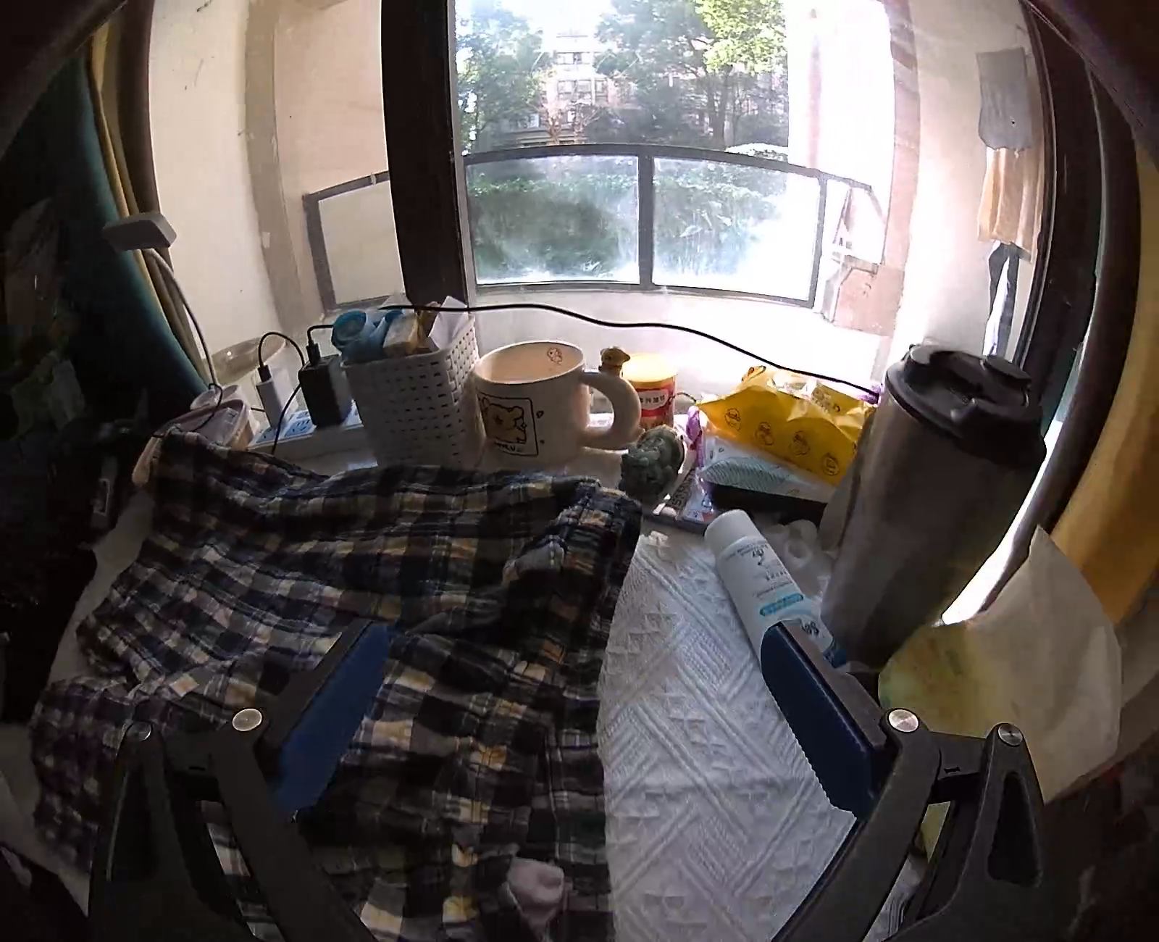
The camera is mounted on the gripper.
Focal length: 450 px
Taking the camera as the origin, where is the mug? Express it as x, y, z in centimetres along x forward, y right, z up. (33.1, -3.5, 8.3)
